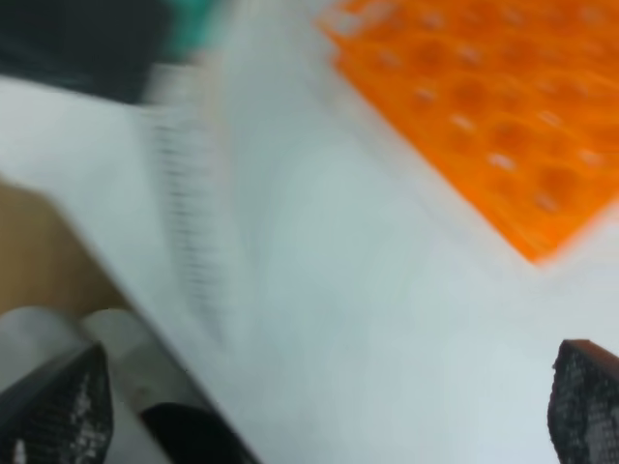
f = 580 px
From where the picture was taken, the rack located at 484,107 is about 34.7 centimetres away.
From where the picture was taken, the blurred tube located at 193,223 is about 40.0 centimetres away.
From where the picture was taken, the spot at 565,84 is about 34.2 centimetres away.
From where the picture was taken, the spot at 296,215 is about 40.9 centimetres away.
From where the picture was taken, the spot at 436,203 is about 39.3 centimetres away.
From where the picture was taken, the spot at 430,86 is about 34.9 centimetres away.
